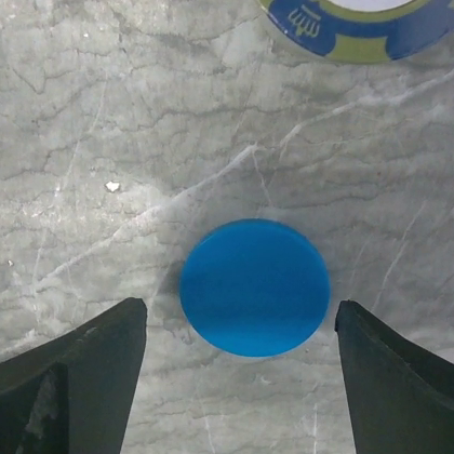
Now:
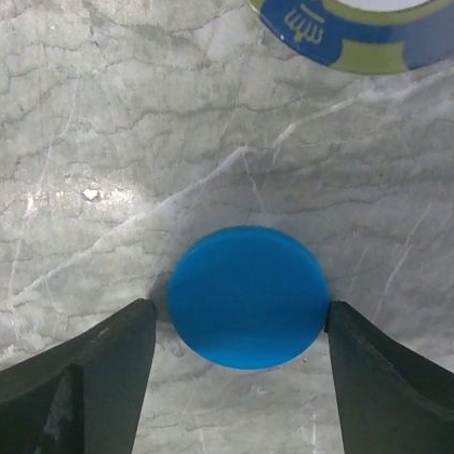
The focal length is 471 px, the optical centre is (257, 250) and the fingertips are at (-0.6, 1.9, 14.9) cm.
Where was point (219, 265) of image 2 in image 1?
[229, 254]
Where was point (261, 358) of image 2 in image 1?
[265, 347]
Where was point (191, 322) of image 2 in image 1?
[202, 310]
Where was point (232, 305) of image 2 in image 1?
[239, 293]
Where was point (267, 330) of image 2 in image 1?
[272, 317]
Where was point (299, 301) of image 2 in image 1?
[303, 291]
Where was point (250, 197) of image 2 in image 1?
[258, 192]
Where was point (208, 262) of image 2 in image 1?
[218, 252]
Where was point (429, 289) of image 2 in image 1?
[425, 283]
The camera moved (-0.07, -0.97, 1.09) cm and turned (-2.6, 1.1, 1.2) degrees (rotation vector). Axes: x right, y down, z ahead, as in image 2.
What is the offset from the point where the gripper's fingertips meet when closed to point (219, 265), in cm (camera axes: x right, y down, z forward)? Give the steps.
Match in image 1: (229, 254)
Lens distortion: small
Without the rotation = (229, 254) rotated by (2.6, -1.1, -1.2) degrees = (220, 233)
Disparity in y = 233 - 265 = -32 px
Pixels from centre = 233 - 250 = -17 px
Depth = (focal length · move down - pixels from centre · move ahead) / disparity = (471 · (-0.97) - (-17) · 1.09) / (-32) = (-456.87 - (-18.53)) / (-32) = -438.34 / (-32) = 13.7 cm
Right of the camera = (x - centre x) · depth / focal length = (219 - 257) · 13.7 / 471 = -1.1 cm
Down from the camera = (y - centre y) · depth / focal length = (265 - 250) · 13.7 / 471 = 0.4 cm
From the fingertips = (right, down, depth) - fingertips = (-1.1, 0.4, 13.7) - (-0.6, 1.9, 14.9) = (-0.5, -1.5, -1.2) cm
Would the fingertips close on that exact spot? no
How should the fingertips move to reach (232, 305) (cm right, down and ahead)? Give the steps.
Match in image 1: (239, 293)
Lens distortion: small
Without the rotation = (239, 293) rotated by (2.6, -1.1, -1.2) degrees = (231, 272)
Disparity in y = 272 - 305 = -33 px
Pixels from centre = 272 - 250 = 22 px
Depth = (focal length · move down - pixels from centre · move ahead) / disparity = (471 · (-0.97) - 22 · 1.09) / (-33) = (-456.87 - 23.98) / (-33) = -480.85 / (-33) = 14.6 cm
Right of the camera = (x - centre x) · depth / focal length = (232 - 257) · 14.6 / 471 = -0.8 cm
Down from the camera = (y - centre y) · depth / focal length = (305 - 250) · 14.6 / 471 = 1.7 cm
From the fingertips = (right, down, depth) - fingertips = (-0.8, 1.7, 14.6) - (-0.6, 1.9, 14.9) = (-0.2, -0.2, -0.3) cm
Would the fingertips close on that exact spot? yes
